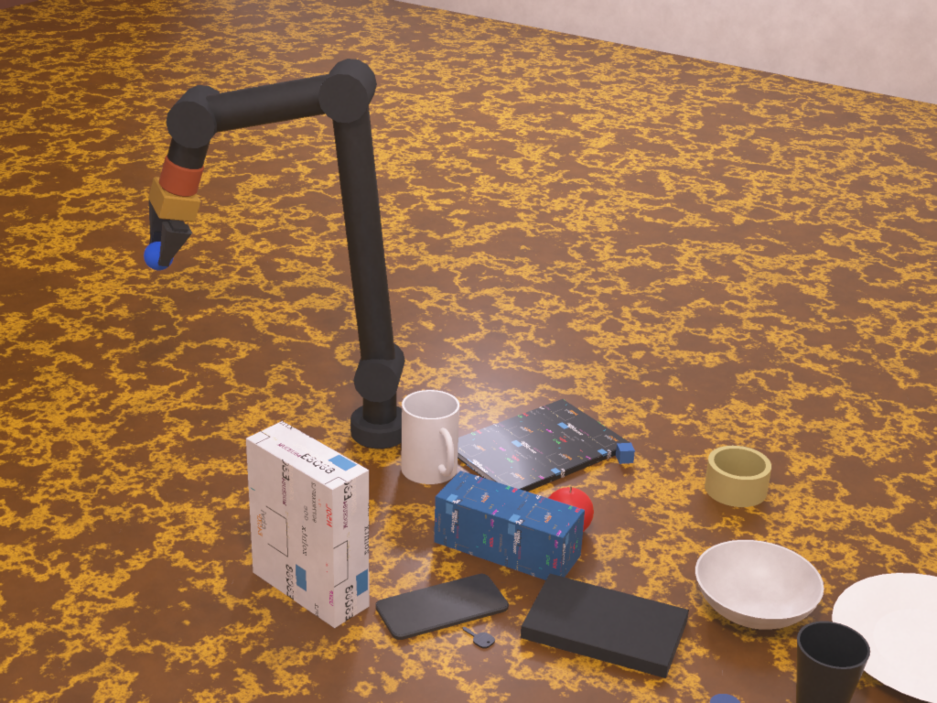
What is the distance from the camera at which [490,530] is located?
1798 mm

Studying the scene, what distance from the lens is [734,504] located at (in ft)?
6.42

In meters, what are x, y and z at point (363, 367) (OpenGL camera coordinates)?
(-0.157, -0.024, -2.000)

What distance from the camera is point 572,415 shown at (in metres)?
2.15

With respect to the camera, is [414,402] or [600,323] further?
[600,323]

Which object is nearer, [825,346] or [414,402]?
[414,402]

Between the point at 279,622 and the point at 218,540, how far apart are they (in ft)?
0.65

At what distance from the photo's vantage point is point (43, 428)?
2.08 m

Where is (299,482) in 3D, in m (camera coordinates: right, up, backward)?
(-0.206, -0.160, -1.633)

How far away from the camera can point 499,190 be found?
3.03 meters

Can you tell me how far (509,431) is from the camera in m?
2.10

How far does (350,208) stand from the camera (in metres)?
1.90

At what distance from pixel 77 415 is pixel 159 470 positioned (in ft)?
0.72

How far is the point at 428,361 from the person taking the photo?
231.4cm

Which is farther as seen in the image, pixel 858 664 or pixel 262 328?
pixel 262 328

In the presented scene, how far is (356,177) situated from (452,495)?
46.3cm

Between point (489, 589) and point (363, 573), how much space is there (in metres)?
0.17

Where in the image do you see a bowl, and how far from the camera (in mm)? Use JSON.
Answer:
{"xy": [759, 583], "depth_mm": 1790}
